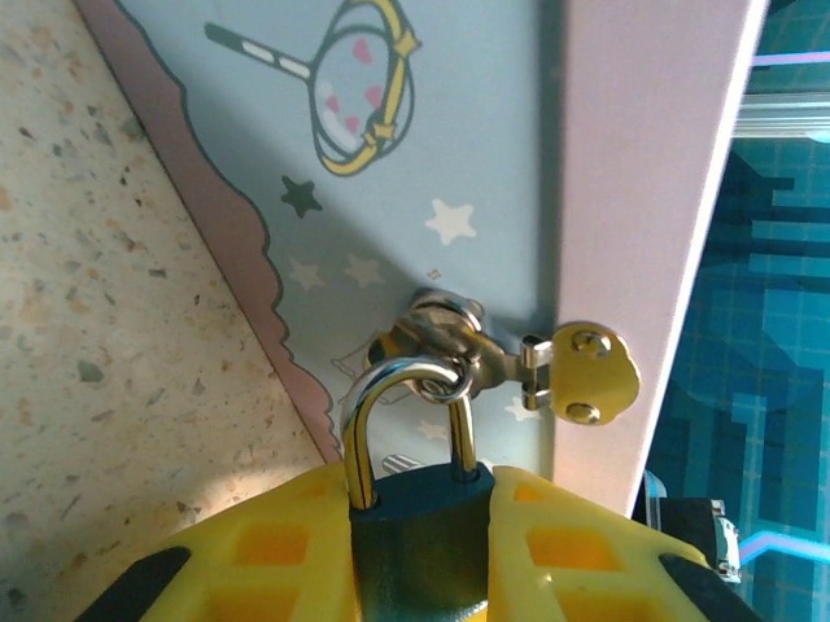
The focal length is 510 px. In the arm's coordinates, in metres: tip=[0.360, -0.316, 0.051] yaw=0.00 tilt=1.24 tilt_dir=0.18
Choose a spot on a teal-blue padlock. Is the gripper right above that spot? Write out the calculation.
Teal-blue padlock: at (422, 518)
Going straight down, the gripper lands at: (250, 454)
Gap right in the picture ≈ -0.015 m (measured parallel to the ground, though from here the point appears right of the landing spot)
Gap up in the picture ≈ 0.008 m (measured parallel to the ground, though from here the point appears below the landing spot)
Picture right, in the arm's axes = (cos(yaw), sin(yaw)) = (cos(0.00), sin(0.00)) = (1.000, 0.000)
Picture up, in the arm's axes = (-sin(yaw), cos(yaw)) = (0.000, 1.000)
Move = gap right × picture right + gap up × picture up = -0.015 × (1.000, 0.000) + 0.008 × (0.000, 1.000) = (-0.015, 0.008) m
Goal = tip + move = (0.360, -0.316) + (-0.015, 0.008) = (0.345, -0.308) m
Length of the move = √((-0.015)² + 0.008²) = 0.017 m
Lined up (within 0.02 m)? 0.017 < 0.02, so yes
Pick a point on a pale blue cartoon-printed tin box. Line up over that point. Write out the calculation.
Pale blue cartoon-printed tin box: at (370, 126)
Going straight down, the gripper lands at: (250, 454)
Gap right in the picture ≈ -0.018 m (measured parallel to the ground, though from here the point appears right of the landing spot)
Gap up in the picture ≈ 0.064 m
Picture right, in the arm's axes = (cos(yaw), sin(yaw)) = (cos(0.00), sin(0.00)) = (1.000, 0.000)
Picture up, in the arm's axes = (-sin(yaw), cos(yaw)) = (0.000, 1.000)
Move = gap right × picture right + gap up × picture up = -0.018 × (1.000, 0.000) + 0.064 × (0.000, 1.000) = (-0.018, 0.064) m
Goal = tip + move = (0.360, -0.316) + (-0.018, 0.064) = (0.342, -0.252) m
Length of the move = √((-0.018)² + 0.064²) = 0.066 m
Lined up before the move (within 0.02 m)? 0.066 ≥ 0.02, so no
